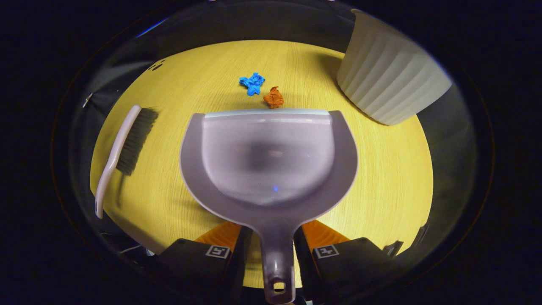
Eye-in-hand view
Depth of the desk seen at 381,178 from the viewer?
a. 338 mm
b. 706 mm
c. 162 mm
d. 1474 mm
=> c
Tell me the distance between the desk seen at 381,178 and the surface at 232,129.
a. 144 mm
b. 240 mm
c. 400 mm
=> b
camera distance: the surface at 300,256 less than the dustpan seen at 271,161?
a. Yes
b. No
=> a
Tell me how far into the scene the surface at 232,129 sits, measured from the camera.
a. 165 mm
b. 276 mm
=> a
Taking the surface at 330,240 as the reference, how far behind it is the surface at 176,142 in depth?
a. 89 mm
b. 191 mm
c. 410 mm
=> a
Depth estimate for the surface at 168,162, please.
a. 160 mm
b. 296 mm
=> a
